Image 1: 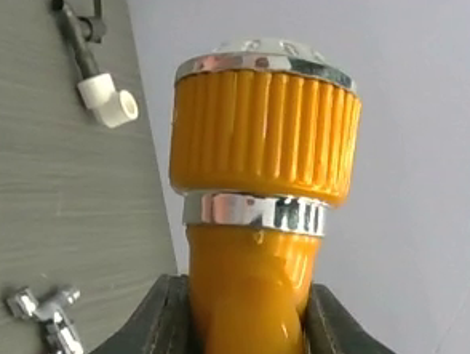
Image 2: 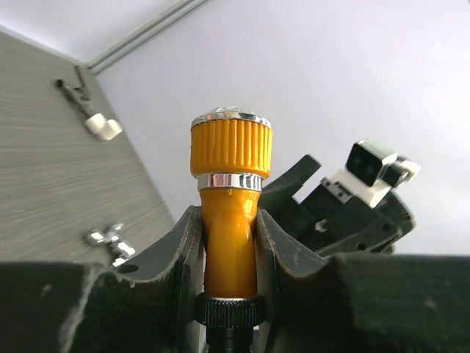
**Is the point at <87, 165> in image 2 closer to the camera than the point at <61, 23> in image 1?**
Yes

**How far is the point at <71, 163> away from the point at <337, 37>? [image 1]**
0.389 m

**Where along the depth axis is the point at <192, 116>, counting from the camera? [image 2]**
0.786 m

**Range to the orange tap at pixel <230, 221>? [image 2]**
0.115 m

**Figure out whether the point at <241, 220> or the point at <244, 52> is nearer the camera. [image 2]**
The point at <241, 220>

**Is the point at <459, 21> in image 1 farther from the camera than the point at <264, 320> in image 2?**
Yes

